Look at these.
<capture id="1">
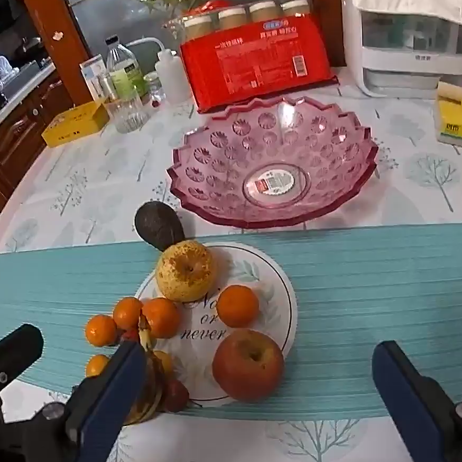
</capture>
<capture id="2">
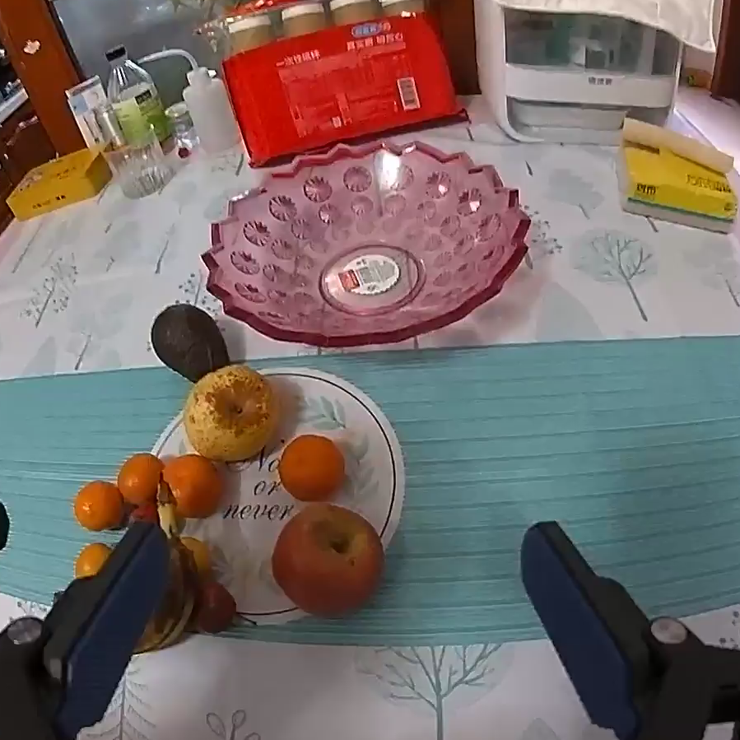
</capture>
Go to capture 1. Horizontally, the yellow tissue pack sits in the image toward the left.
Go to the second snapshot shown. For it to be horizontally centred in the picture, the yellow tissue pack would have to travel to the right.
